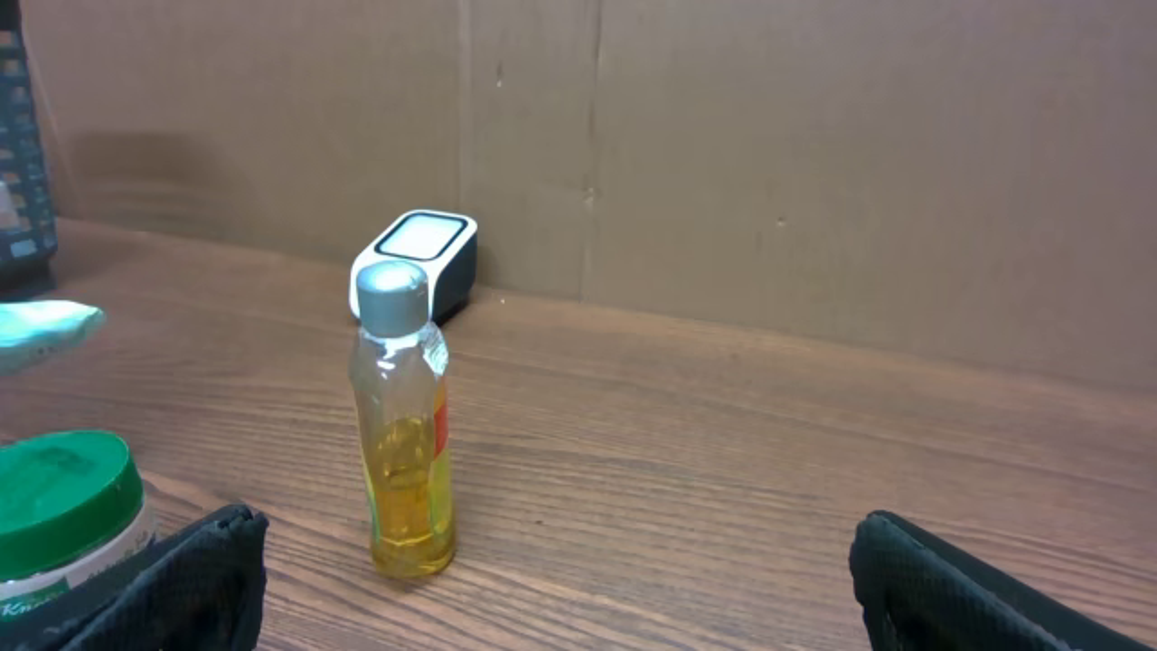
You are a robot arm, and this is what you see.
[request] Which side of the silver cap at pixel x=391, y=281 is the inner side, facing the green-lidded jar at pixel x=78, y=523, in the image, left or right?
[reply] left
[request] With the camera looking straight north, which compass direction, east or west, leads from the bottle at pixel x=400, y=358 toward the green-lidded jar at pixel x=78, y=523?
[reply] west
